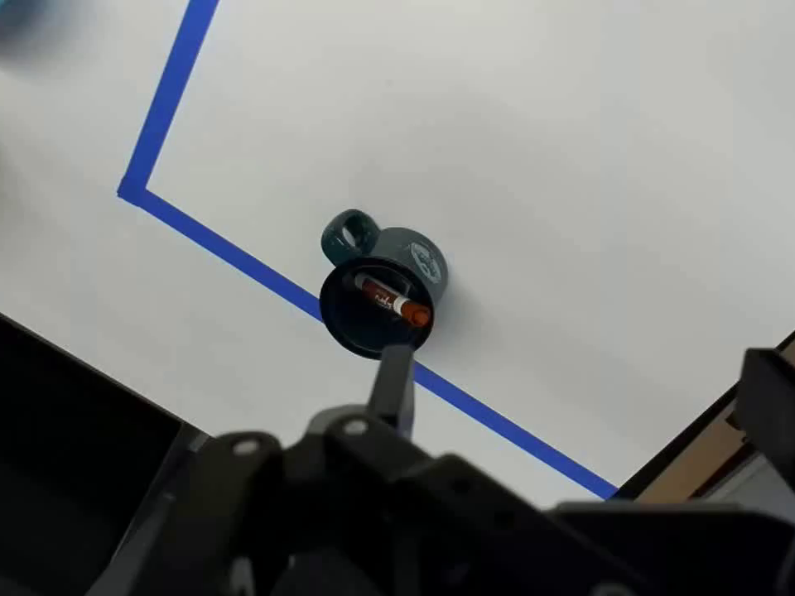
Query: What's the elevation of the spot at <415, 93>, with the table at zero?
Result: It's 0.0 in up.
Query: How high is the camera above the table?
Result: It's 21.8 in up.
